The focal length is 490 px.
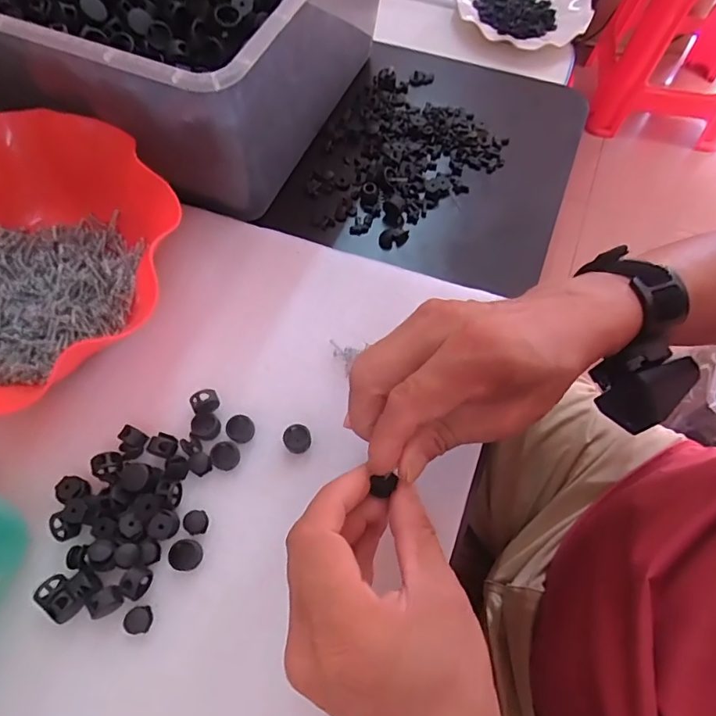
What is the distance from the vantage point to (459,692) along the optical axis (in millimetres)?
183

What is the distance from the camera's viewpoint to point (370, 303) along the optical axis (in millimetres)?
351

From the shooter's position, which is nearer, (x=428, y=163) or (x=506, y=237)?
(x=506, y=237)

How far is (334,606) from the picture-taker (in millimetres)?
171

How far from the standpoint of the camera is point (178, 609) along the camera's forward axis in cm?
27.2

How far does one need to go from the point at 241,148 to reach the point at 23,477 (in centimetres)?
24.9

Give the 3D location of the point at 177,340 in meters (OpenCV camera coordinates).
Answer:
(-0.127, -0.012, 0.346)

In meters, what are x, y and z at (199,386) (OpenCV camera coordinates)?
(-0.107, 0.020, 0.331)

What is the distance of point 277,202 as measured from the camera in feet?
1.312

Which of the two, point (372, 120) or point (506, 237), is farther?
point (372, 120)

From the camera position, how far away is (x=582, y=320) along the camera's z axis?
0.248 m

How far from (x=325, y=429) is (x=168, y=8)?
286 millimetres

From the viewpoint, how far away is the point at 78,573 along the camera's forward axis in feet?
0.879

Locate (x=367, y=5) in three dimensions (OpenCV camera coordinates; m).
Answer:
(0.013, -0.463, 0.652)

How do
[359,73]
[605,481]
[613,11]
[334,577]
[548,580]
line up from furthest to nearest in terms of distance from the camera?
[613,11], [359,73], [605,481], [548,580], [334,577]

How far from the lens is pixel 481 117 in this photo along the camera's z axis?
446 millimetres

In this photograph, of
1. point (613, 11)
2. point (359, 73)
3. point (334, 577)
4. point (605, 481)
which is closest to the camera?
point (334, 577)

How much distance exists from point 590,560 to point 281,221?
341mm

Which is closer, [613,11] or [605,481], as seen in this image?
[605,481]

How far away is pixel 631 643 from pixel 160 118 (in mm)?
420

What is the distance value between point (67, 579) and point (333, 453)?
0.533 ft

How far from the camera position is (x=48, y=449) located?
12.22 inches
